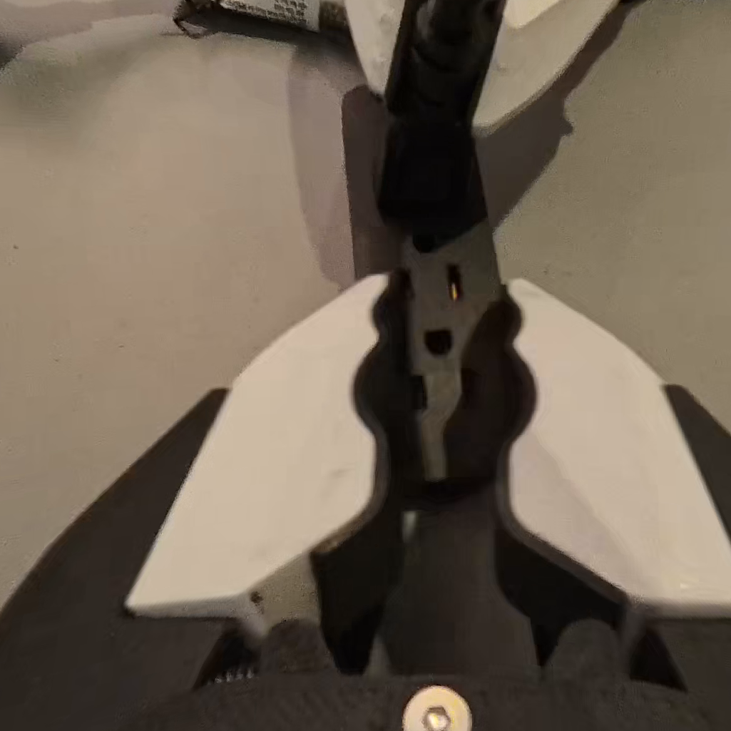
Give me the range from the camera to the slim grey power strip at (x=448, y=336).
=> 136 millimeters
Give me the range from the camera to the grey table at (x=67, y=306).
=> 172 millimeters
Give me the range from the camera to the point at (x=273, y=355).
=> 106 millimeters
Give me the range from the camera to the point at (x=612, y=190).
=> 188 millimeters
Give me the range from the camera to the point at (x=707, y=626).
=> 58 millimeters
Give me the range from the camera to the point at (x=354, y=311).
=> 115 millimeters
